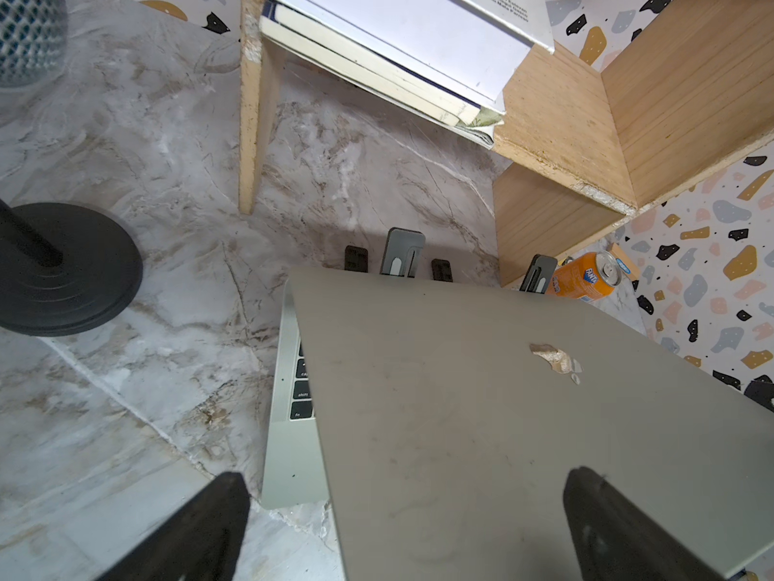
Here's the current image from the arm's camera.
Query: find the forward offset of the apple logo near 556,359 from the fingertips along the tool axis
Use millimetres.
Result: 115 mm
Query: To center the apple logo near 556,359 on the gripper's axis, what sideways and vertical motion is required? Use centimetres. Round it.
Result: 10 cm to the right, then 4 cm down
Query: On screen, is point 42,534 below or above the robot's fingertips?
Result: below
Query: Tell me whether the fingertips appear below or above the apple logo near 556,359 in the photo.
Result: below
